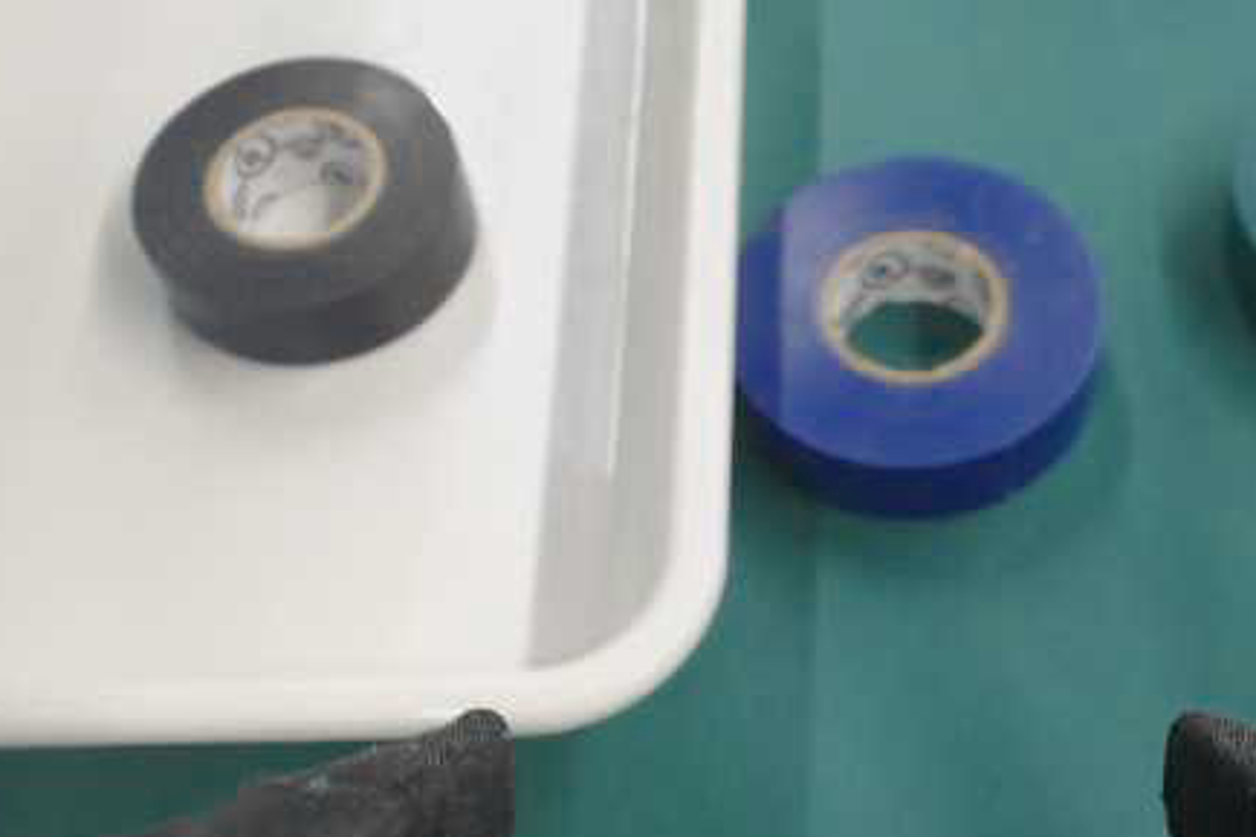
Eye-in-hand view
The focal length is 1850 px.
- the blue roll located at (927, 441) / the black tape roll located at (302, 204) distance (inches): 6.0
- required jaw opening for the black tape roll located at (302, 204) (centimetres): 6.4
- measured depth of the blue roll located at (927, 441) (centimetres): 34.4
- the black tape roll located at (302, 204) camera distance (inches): 15.5
